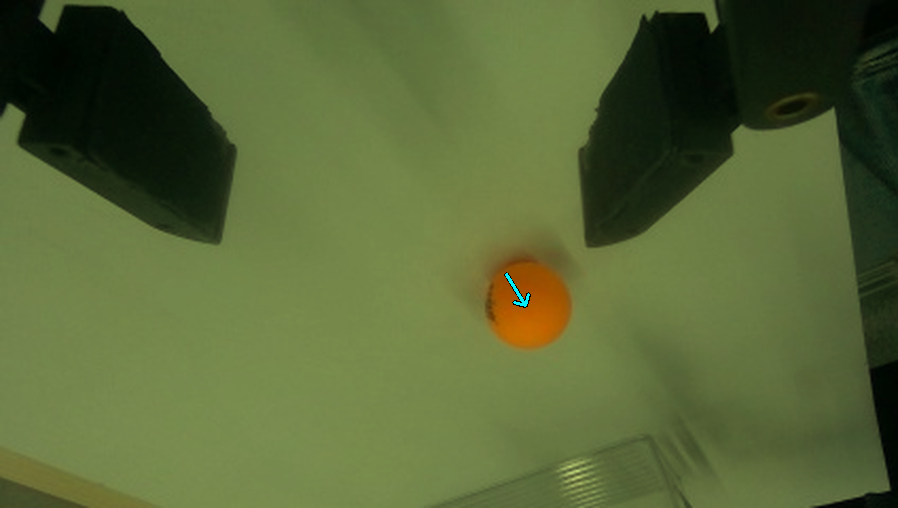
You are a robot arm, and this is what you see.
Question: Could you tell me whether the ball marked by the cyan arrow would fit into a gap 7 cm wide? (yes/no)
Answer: yes

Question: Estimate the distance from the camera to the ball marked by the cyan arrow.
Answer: 20.1 cm

